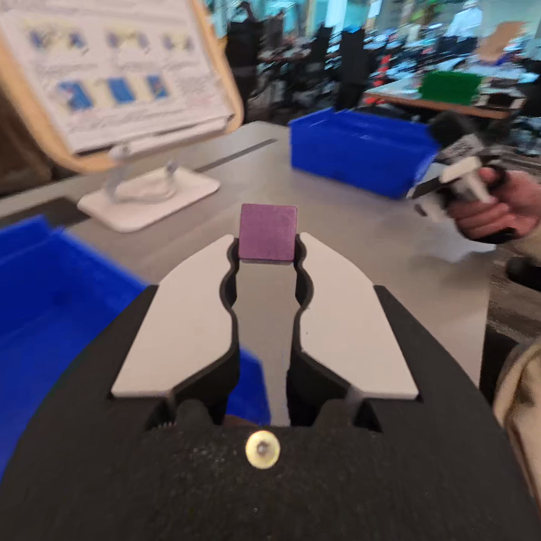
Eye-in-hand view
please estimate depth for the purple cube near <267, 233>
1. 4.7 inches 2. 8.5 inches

1. 4.7 inches

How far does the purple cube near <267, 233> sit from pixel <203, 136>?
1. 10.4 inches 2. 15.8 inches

2. 15.8 inches

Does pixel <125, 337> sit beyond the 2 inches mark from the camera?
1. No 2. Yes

2. Yes

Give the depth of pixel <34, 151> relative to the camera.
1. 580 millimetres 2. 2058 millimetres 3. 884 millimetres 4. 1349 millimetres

4. 1349 millimetres

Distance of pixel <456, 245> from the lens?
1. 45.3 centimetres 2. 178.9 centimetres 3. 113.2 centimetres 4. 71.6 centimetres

1. 45.3 centimetres

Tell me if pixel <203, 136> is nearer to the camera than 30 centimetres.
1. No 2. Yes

1. No

